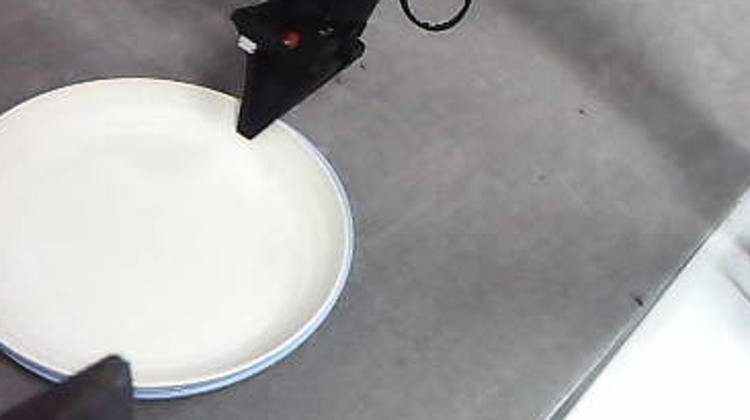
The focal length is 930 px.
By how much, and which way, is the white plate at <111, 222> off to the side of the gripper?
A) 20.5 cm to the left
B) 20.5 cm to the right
A) 20.5 cm to the left
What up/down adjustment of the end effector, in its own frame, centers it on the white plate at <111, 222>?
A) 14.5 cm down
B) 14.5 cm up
A) 14.5 cm down
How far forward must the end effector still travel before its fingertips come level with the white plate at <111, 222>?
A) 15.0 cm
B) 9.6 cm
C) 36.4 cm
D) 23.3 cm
C) 36.4 cm
